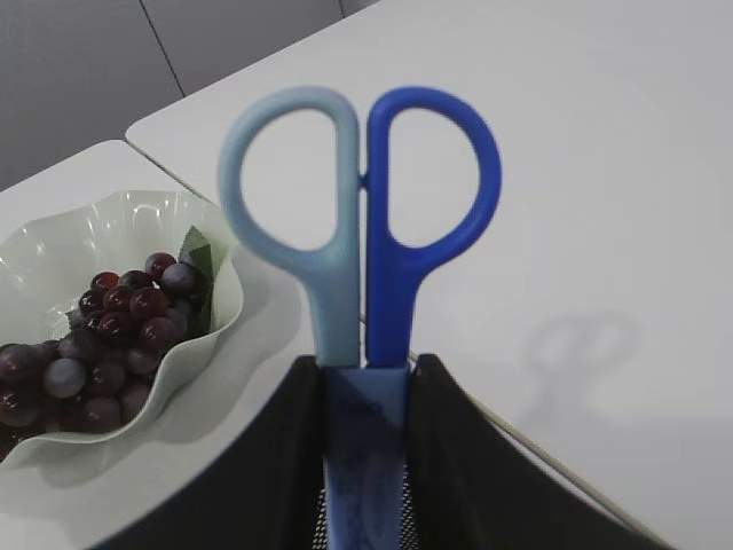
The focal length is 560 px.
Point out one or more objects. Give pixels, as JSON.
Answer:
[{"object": "scissors", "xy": [361, 228]}]

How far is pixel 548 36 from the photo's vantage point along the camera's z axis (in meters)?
0.580

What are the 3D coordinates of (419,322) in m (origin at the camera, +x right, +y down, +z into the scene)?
(0.030, 0.041, 0.331)

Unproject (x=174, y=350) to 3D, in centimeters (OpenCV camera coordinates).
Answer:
(-9.3, 4.6, 27.1)

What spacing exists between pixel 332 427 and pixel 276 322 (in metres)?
0.249

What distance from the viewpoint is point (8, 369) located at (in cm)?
25.4

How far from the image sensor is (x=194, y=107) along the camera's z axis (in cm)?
64.8

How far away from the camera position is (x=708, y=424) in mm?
249

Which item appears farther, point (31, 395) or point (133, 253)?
point (133, 253)

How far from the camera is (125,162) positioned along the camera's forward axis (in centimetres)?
57.8

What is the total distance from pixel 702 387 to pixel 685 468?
0.140 feet

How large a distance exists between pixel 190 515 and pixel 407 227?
1.112 ft

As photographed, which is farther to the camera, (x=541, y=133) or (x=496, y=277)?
(x=541, y=133)

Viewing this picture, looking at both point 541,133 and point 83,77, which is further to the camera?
point 83,77

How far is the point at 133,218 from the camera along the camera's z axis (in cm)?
40.5

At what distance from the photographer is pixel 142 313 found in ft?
0.945

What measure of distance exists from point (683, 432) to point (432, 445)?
0.687 feet

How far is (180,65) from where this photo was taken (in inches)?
41.32
